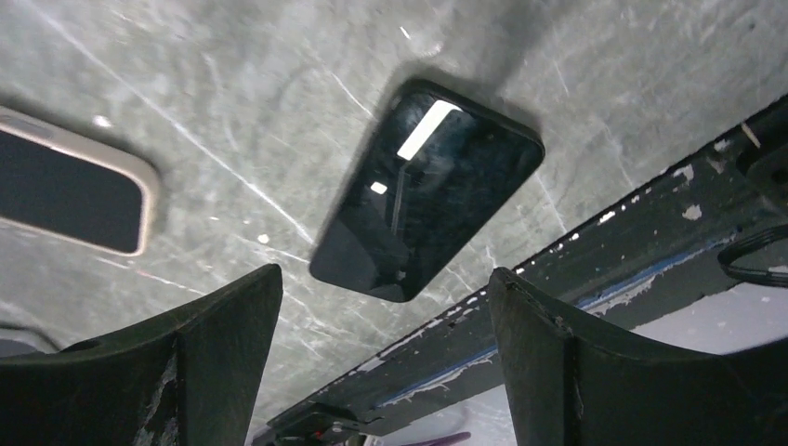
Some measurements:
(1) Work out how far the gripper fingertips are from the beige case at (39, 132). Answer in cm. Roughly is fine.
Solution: 16 centimeters.
